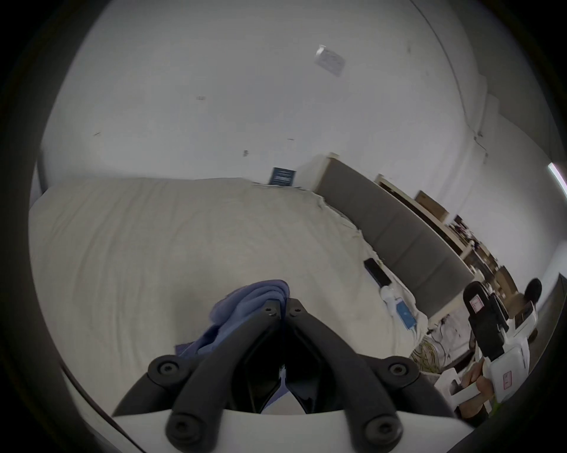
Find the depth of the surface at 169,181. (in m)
Maybe 0.765 metres.
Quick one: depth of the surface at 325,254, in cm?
Somewhere near 68.5 centimetres.
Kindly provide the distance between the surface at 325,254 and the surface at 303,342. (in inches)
My estimate is 25.3 inches.
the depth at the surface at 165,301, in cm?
The surface at 165,301 sits about 32.6 centimetres away.
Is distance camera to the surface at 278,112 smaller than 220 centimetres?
Yes.
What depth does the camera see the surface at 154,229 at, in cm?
47.9 centimetres, roughly.
